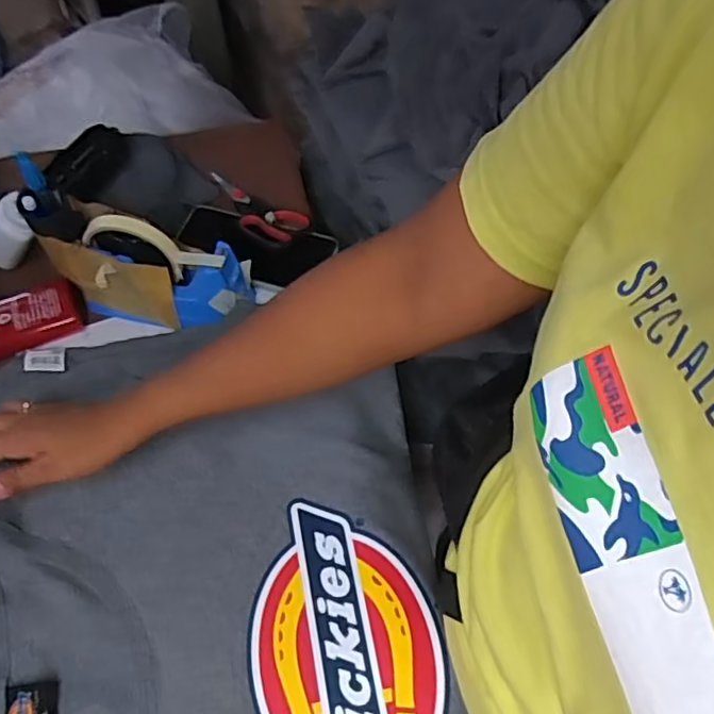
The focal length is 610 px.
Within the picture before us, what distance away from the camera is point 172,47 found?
0.958 m

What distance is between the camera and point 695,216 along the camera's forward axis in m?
0.213

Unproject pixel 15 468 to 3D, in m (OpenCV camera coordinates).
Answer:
(-0.247, 0.082, 0.422)

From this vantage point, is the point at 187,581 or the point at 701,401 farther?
the point at 187,581

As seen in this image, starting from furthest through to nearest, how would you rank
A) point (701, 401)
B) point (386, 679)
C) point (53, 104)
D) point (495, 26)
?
point (53, 104), point (495, 26), point (386, 679), point (701, 401)

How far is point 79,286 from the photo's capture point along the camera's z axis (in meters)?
0.590

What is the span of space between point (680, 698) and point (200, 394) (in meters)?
0.334

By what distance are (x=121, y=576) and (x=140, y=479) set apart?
0.246ft

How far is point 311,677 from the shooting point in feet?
1.335

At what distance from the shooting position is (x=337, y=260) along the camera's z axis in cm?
40.0

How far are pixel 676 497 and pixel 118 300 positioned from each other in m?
0.517

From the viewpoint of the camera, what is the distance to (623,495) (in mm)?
215

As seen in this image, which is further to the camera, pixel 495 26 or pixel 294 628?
pixel 495 26

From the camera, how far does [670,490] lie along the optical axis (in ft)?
0.664

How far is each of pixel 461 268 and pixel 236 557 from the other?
271 mm

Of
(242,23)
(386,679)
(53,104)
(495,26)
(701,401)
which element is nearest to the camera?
(701,401)

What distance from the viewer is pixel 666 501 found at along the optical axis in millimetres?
204

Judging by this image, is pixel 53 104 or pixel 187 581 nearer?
pixel 187 581

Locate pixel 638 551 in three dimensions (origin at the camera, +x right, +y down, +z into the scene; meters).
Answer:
(0.095, 0.067, 0.204)

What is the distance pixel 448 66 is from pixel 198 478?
1.628 ft

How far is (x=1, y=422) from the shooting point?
43.9 cm

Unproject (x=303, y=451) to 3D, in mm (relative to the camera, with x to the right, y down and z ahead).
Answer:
(-45, 80, 496)

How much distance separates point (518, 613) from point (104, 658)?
11.60 inches
